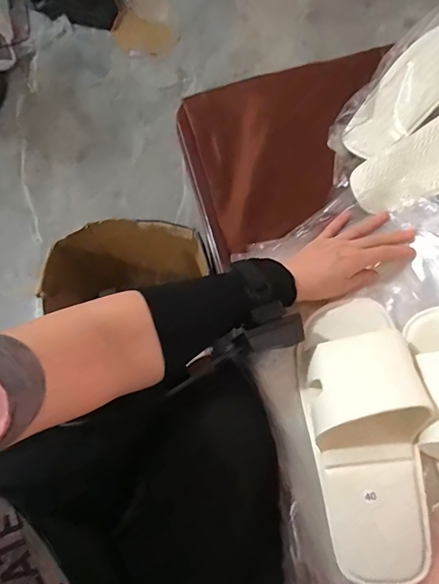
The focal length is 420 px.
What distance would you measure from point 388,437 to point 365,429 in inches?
1.47

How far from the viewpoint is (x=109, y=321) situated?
335 mm

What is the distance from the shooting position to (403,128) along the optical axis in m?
0.529

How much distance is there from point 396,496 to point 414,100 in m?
0.464

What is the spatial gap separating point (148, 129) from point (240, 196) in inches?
50.61

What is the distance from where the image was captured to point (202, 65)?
162.3 centimetres

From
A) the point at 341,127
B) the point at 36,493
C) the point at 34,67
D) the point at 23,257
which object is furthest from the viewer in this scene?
the point at 34,67

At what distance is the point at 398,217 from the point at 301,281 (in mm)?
163

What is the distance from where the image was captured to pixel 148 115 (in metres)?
1.666

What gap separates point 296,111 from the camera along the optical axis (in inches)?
22.48

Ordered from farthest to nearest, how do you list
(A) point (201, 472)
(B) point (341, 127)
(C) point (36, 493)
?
(B) point (341, 127)
(A) point (201, 472)
(C) point (36, 493)

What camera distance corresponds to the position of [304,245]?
50.9 cm

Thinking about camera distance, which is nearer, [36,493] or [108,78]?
[36,493]

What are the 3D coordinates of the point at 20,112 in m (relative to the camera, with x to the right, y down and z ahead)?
(-0.749, -0.674, 1.620)

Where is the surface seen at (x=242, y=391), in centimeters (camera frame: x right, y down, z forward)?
(2.5, 10.9, 45.1)

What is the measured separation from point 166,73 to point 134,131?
0.820 ft

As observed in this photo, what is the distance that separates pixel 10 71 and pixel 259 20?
956 mm

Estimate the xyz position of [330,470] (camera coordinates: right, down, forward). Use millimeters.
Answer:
(112, 179, 411)

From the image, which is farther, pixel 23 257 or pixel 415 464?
pixel 23 257

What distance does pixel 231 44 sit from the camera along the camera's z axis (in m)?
1.597

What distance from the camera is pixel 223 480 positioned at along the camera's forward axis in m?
0.438

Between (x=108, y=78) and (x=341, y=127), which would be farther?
(x=108, y=78)

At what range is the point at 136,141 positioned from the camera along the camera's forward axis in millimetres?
1690
